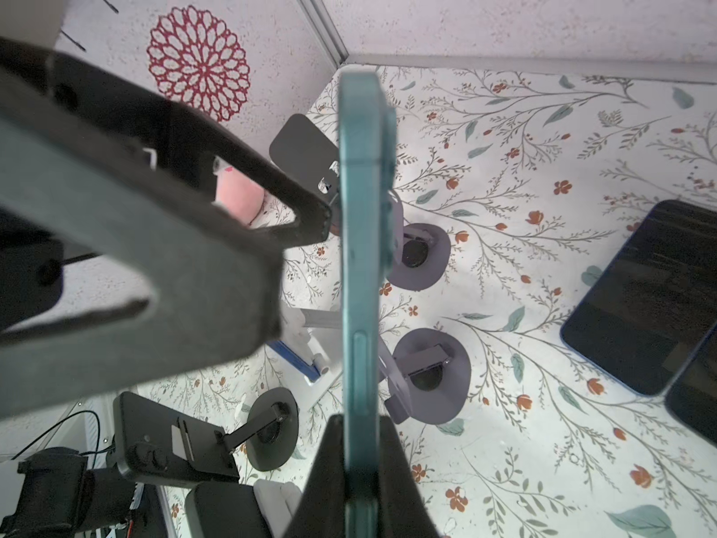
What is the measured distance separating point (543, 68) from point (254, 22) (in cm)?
51.1

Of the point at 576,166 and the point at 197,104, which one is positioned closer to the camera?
the point at 576,166

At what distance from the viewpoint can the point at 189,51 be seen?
20.33 inches

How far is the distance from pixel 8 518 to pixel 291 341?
316 millimetres

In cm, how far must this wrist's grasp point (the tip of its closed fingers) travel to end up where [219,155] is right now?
11.5

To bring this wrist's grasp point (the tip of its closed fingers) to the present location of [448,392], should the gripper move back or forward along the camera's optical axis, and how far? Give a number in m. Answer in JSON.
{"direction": "forward", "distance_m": 0.192}

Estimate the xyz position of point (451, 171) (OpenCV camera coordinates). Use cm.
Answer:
(12.0, -11.8, 38.3)

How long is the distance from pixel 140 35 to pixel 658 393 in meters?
0.749

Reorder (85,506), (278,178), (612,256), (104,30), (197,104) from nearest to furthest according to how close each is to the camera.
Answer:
(278,178) → (612,256) → (85,506) → (104,30) → (197,104)

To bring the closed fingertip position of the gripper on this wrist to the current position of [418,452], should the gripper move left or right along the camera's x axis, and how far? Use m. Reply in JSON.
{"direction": "right", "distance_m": 0.055}

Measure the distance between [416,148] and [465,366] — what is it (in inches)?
11.32

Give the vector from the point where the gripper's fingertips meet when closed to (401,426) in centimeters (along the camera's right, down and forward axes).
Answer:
(4.2, 9.6, 20.1)

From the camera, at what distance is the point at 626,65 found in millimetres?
333

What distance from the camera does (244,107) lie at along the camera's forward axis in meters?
0.608

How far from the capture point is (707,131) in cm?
26.2

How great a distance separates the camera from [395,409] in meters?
0.255

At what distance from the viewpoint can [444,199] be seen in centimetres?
37.2

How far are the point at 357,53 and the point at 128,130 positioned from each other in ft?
2.221

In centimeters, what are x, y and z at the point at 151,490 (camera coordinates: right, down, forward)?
(-27.7, 27.7, 41.2)

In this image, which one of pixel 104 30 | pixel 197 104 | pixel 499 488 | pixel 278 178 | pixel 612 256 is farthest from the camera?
pixel 197 104

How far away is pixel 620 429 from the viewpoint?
221 mm

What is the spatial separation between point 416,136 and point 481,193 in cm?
14.6

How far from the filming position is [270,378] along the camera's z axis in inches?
15.70

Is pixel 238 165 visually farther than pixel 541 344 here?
No

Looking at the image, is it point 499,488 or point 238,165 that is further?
point 499,488

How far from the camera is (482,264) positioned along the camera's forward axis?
1.042 ft

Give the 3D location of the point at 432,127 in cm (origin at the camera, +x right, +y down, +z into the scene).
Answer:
(10.7, -19.1, 42.9)
